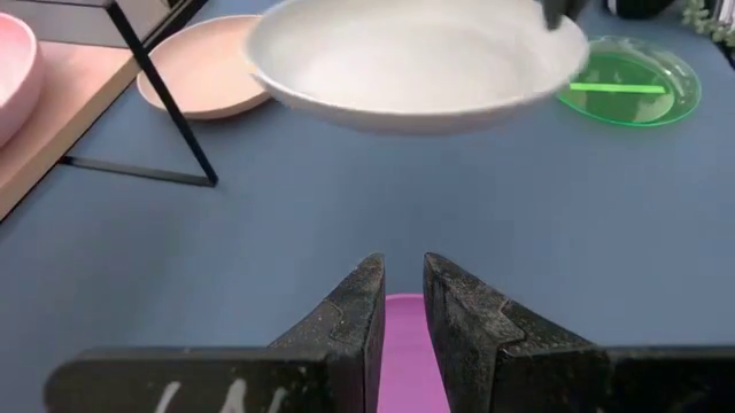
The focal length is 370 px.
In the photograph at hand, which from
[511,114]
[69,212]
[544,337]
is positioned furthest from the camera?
[69,212]

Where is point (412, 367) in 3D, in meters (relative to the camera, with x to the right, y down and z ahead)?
(0.030, 0.111, 0.261)

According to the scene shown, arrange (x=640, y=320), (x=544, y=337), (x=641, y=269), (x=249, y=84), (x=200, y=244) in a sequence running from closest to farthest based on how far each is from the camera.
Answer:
(x=544, y=337) → (x=640, y=320) → (x=641, y=269) → (x=200, y=244) → (x=249, y=84)

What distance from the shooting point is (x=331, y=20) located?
0.265 meters

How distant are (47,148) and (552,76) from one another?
0.292 meters

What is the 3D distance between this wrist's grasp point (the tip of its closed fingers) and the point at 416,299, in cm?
17.4

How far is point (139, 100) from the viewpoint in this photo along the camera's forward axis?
46.8 centimetres

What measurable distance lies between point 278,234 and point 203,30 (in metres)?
0.347

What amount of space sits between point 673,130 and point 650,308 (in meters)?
0.209

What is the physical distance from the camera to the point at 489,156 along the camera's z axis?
14.70 inches

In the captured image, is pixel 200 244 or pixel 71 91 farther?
pixel 200 244

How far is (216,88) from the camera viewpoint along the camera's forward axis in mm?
458

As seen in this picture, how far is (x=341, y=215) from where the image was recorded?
1.133 feet

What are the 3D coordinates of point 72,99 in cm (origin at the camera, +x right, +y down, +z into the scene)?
(-19.2, -7.2, 23.7)

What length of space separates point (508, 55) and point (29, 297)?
0.432 meters

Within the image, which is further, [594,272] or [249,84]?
[249,84]

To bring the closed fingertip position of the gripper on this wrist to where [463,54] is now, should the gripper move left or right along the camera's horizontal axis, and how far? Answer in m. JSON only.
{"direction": "right", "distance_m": 0.052}

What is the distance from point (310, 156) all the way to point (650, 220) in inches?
12.62

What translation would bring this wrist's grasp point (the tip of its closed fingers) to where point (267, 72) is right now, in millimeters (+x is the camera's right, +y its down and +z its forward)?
(-69, -98, 102)

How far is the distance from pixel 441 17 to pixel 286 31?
4.44 inches

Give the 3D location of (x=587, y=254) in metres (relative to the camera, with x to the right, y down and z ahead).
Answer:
(0.180, 0.036, 0.306)

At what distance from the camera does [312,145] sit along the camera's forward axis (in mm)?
400

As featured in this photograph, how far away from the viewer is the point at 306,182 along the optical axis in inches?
14.57

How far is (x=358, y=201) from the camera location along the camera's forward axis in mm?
353

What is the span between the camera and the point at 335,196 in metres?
0.358

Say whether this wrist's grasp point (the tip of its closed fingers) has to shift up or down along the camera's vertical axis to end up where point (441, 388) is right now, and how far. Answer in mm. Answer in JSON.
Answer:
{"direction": "down", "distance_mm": 102}

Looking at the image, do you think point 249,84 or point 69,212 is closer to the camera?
point 69,212
